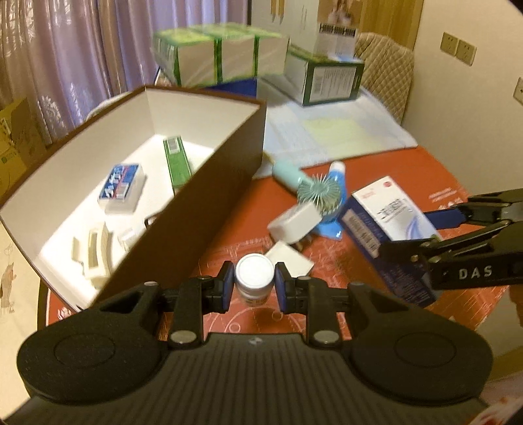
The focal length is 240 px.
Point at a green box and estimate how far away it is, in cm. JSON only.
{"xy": [176, 162], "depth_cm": 32.0}
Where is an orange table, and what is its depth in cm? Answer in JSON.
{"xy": [392, 170], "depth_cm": 42.6}
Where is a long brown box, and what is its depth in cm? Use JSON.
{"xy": [209, 202], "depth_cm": 26.4}
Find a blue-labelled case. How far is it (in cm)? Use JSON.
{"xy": [120, 187], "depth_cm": 31.9}
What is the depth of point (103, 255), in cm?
25.6
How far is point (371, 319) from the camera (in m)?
0.06
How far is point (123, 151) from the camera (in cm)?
39.5
